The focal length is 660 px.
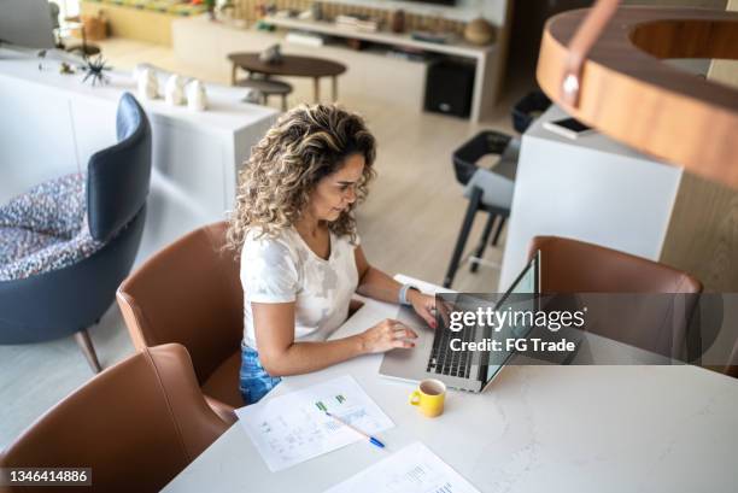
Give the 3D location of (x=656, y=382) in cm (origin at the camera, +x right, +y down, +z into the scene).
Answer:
(76, 36, 174)

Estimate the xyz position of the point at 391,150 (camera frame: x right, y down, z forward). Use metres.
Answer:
(0.18, -0.79, 5.39)

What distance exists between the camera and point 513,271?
10.3 feet

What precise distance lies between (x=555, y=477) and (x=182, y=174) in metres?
2.19

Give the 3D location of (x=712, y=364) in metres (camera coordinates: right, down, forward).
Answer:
(1.42, 0.49, 2.71)

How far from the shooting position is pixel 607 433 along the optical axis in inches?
61.2

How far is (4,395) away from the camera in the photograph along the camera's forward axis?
8.57ft

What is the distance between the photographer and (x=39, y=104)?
10.4 ft

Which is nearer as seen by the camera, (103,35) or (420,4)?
(420,4)

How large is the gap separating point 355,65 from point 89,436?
5.76 metres

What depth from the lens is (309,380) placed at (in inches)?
65.9

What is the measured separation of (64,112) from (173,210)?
2.26ft

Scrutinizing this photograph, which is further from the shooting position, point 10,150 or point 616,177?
point 10,150

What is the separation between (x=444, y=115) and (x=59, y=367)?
175 inches

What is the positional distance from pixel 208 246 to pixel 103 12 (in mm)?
7241

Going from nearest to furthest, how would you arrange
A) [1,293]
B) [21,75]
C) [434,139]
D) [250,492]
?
1. [250,492]
2. [1,293]
3. [21,75]
4. [434,139]

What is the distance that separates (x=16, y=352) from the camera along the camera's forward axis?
2.87 meters

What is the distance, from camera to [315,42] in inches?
270

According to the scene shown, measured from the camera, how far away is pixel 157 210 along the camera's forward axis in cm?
321

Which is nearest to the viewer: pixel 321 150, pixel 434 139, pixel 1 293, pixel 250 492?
pixel 250 492

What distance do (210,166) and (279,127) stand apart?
1.19 metres

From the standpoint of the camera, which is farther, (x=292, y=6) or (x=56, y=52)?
(x=292, y=6)

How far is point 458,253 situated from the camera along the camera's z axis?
337cm
